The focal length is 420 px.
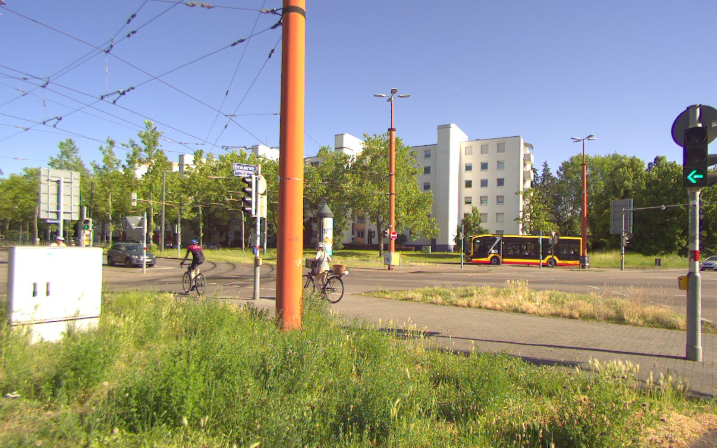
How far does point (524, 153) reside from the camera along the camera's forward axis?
7186cm

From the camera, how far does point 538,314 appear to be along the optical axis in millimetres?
9399

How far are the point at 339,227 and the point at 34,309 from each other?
65.9 m

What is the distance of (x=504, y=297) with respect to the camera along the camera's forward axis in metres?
11.0

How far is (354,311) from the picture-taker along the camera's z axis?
943cm

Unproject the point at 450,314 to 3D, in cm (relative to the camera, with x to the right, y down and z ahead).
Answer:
(200, 189, 924)

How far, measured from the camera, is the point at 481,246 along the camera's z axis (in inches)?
1807

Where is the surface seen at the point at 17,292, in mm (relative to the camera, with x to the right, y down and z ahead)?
(-4876, 949, 6004)

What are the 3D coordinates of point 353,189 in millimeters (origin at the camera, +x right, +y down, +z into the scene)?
(-536, -4114, 52912)

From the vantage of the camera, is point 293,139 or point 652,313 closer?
point 293,139

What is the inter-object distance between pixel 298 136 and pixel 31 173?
7206cm

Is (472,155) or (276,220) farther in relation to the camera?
(472,155)

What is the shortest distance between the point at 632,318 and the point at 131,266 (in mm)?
26550

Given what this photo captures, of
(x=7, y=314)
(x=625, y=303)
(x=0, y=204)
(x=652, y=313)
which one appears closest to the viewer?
(x=7, y=314)

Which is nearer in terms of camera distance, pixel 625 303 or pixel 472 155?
pixel 625 303

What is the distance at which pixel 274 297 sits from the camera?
23.2 feet

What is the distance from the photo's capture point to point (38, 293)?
620cm

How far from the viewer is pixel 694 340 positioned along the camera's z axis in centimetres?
707

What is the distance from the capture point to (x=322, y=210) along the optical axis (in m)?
39.7

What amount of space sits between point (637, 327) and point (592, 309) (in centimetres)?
161

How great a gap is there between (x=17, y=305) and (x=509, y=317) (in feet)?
28.3

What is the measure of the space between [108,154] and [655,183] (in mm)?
71385

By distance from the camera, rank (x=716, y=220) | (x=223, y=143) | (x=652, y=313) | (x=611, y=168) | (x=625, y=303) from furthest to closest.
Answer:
(x=611, y=168), (x=716, y=220), (x=223, y=143), (x=625, y=303), (x=652, y=313)
